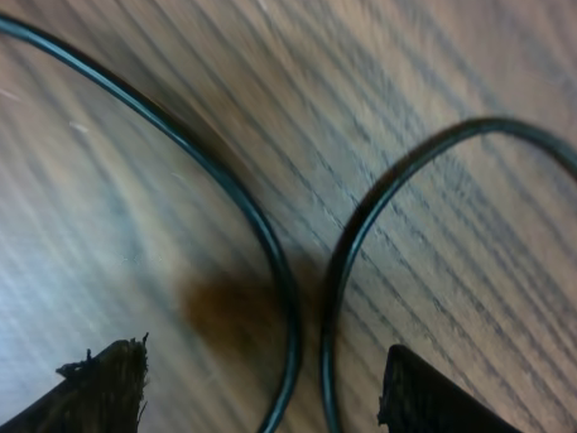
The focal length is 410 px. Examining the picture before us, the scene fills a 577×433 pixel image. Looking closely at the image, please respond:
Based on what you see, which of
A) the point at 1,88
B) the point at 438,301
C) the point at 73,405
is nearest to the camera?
the point at 73,405

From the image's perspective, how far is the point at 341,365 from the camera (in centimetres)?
12.5

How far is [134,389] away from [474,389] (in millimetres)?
103

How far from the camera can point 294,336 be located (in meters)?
0.12

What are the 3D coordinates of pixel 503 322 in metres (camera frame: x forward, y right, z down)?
(0.129, 0.066, 0.033)

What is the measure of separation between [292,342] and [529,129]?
9.3 centimetres

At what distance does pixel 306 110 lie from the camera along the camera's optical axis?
11.4 cm

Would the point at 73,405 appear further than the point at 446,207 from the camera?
No

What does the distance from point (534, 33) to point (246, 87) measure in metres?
0.08

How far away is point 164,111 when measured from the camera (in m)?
0.11

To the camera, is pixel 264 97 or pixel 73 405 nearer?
pixel 73 405

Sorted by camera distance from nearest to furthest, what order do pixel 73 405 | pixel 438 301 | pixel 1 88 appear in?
pixel 73 405 < pixel 1 88 < pixel 438 301

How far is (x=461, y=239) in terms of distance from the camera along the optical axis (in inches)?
4.87

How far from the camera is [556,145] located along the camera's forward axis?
123 mm

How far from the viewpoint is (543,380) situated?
13.3 centimetres

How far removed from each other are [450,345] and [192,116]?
10.2 cm

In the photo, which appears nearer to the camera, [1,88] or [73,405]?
[73,405]

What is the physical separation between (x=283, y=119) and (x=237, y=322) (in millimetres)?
60

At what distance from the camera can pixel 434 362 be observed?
128 millimetres

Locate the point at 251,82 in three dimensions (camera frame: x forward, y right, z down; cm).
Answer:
(11.1, -1.0, -3.7)

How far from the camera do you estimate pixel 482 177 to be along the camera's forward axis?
0.400ft

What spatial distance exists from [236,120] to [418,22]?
5.7 centimetres

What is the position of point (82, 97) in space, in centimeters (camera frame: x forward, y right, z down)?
(10.7, -5.6, -3.2)
